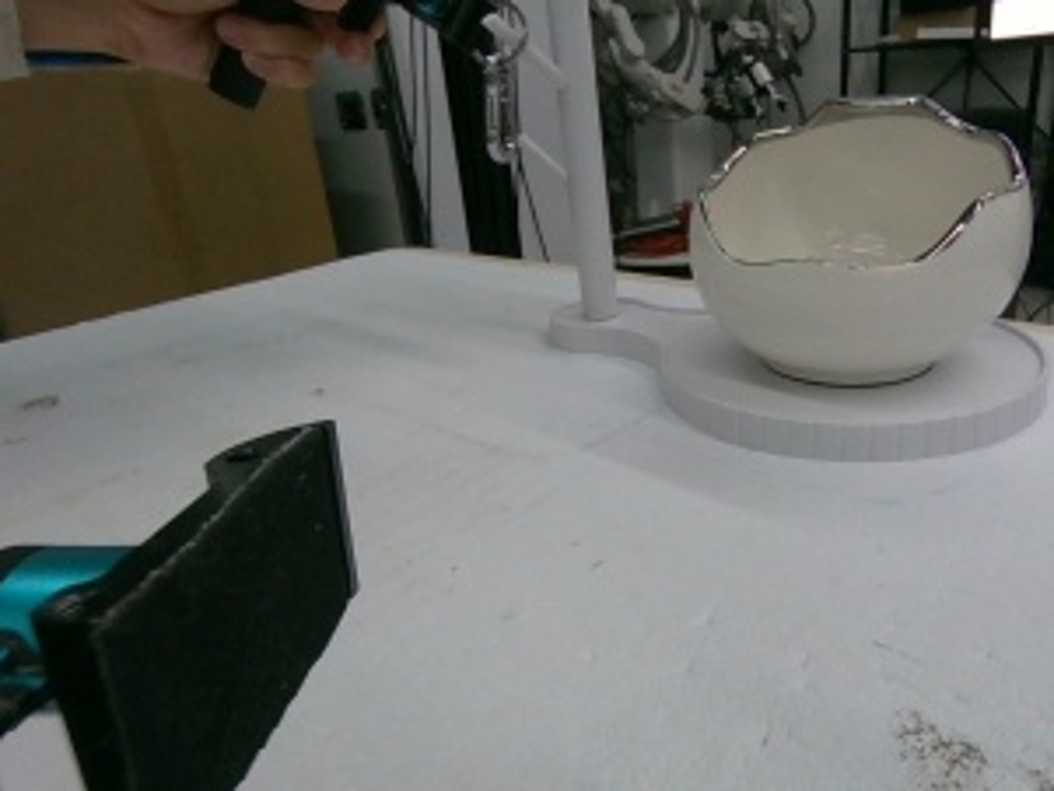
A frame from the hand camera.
narrower than 7 cm, the eggshell bowl? Answer yes or no.
Answer: no
Give me the depth of the eggshell bowl. In centimetres, please. A rough figure will do. Number only.
Answer: 35
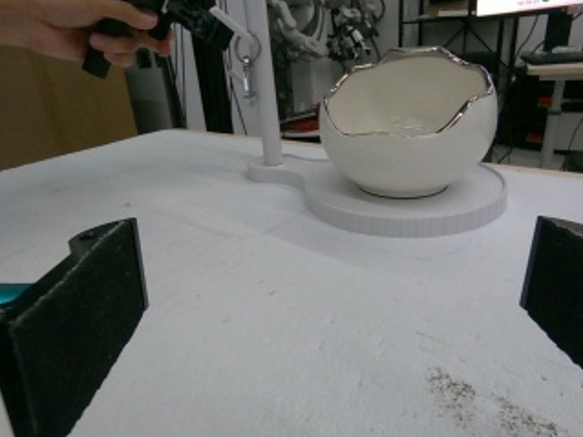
Give me the depth of the eggshell bowl. In centimetres, please. A rough figure will do. Number only.
Answer: 35
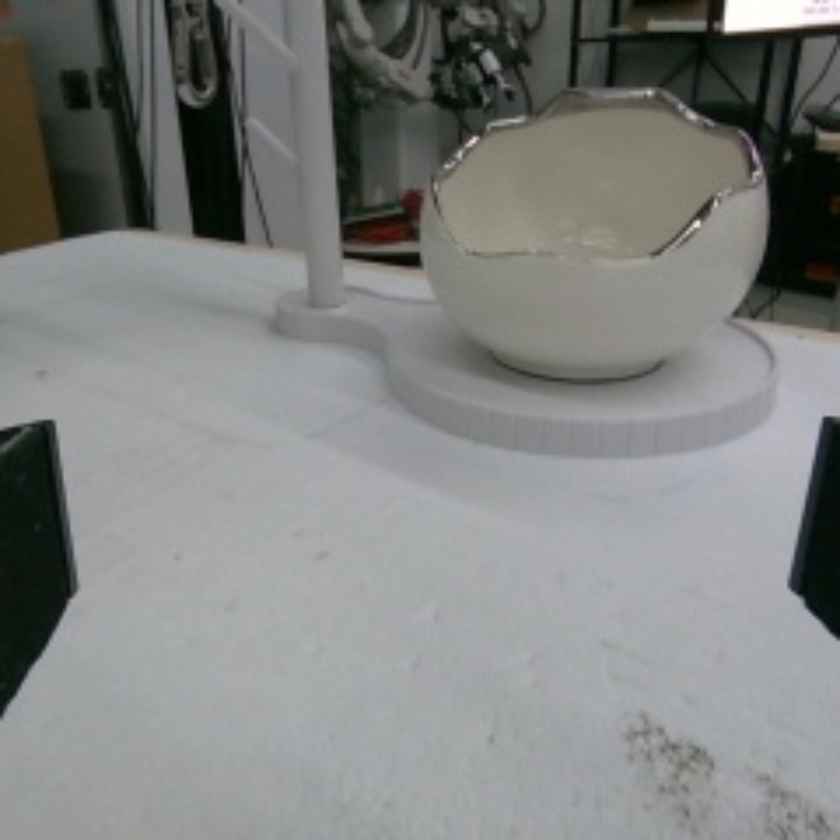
Give me the depth of the eggshell bowl. In centimetres, please. A rough figure will do. Number only.
Answer: 35
